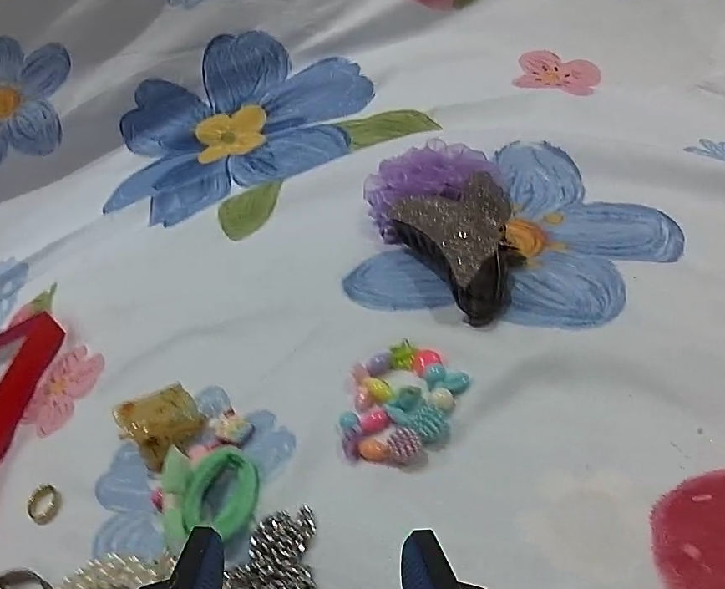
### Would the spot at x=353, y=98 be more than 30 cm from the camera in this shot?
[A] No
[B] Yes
B

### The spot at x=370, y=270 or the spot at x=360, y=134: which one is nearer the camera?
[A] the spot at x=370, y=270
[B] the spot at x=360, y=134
A

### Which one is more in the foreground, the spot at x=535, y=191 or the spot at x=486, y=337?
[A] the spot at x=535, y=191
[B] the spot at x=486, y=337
B

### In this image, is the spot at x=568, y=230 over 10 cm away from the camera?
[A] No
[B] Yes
B

